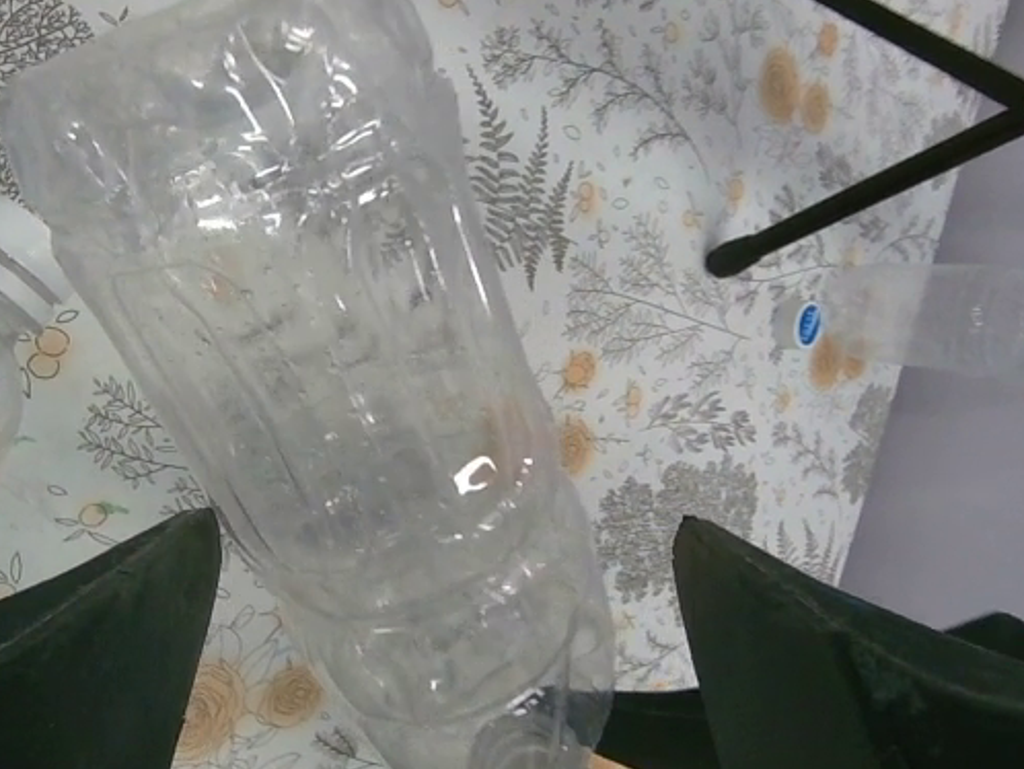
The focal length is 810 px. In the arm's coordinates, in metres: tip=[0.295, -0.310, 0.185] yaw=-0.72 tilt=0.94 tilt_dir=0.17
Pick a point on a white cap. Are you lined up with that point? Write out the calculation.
White cap: pixel (3, 245)
Spot straight below the gripper: (447, 536)
Error right in the picture ≈ -0.045 m
Error up in the picture ≈ 0.055 m
Picture right, in the arm's axes = (cos(yaw), sin(yaw)) = (cos(-0.72), sin(-0.72)) = (0.752, -0.659)
Picture up, in the arm's axes = (-sin(yaw), cos(yaw)) = (0.659, 0.752)
Move = error right × picture right + error up × picture up = -0.045 × (0.752, -0.659) + 0.055 × (0.659, 0.752) = (0.002, 0.071) m
New position = tip + move = (0.295, -0.310) + (0.002, 0.071) = (0.297, -0.239) m
Distance to move = √(0.002² + 0.071²) = 0.071 m
Lined up (within 0.02 m)? 0.071 ≥ 0.02, so no
